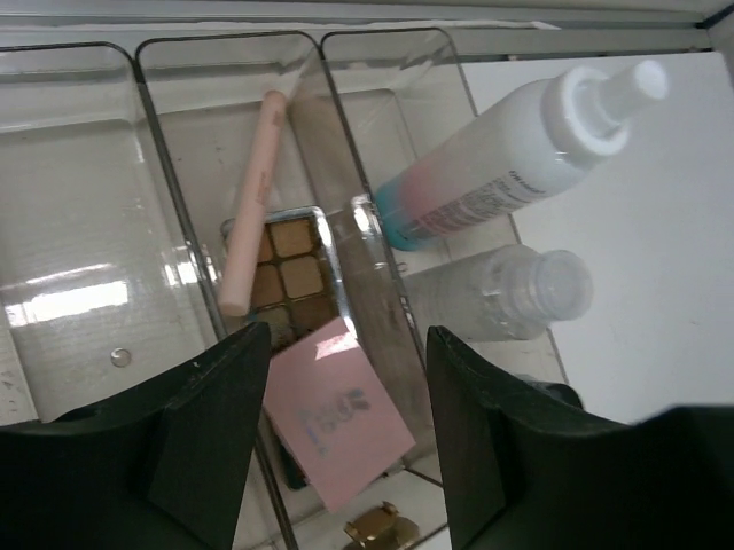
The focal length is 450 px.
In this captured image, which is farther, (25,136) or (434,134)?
(434,134)

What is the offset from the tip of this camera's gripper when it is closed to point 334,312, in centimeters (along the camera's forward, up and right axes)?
(7.9, 0.2, -0.9)

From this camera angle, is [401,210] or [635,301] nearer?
[401,210]

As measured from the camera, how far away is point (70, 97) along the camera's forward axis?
0.212 m

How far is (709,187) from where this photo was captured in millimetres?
417

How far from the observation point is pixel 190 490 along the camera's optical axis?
84 mm

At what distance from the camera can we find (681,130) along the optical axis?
413 millimetres

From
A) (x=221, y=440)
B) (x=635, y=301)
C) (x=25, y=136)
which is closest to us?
(x=221, y=440)

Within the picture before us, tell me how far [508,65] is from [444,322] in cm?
23.2

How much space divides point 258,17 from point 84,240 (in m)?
0.170

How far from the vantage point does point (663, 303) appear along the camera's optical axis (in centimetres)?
36.7

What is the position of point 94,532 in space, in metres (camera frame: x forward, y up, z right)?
(0.060, -0.034, -0.036)

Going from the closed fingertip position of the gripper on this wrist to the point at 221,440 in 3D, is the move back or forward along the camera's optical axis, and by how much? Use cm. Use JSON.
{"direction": "back", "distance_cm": 4.8}

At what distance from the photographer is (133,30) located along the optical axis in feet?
0.783

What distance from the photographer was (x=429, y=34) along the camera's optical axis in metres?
0.233

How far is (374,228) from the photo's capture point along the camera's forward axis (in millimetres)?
204

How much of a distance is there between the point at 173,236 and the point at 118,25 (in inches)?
4.77

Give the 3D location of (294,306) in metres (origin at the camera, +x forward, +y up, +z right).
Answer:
(0.220, -0.012, -0.033)

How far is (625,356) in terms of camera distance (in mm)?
340

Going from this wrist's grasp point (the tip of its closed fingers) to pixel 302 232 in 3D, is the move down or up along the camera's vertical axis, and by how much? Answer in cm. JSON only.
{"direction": "up", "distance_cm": 4.2}

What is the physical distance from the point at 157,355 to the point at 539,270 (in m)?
0.173

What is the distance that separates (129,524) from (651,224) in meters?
0.427

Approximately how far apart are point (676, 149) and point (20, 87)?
1.604ft

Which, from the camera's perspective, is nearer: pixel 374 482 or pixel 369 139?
pixel 374 482

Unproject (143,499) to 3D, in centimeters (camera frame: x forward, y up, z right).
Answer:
(6.7, -3.3, -3.3)

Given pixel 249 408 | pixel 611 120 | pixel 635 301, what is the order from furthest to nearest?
pixel 635 301 → pixel 611 120 → pixel 249 408

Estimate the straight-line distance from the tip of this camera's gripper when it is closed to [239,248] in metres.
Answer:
0.070
